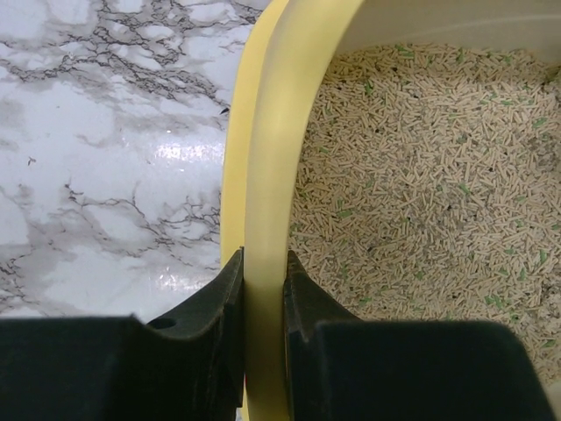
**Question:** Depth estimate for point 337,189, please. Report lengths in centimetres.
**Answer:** 22.5 centimetres

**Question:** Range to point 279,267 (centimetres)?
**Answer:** 11.0 centimetres

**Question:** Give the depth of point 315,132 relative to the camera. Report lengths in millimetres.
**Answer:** 219 millimetres

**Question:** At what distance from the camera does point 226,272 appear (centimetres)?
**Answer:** 11.4 centimetres

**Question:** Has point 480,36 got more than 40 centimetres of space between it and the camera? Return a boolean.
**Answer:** False

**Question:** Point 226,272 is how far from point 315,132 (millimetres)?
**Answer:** 133 millimetres

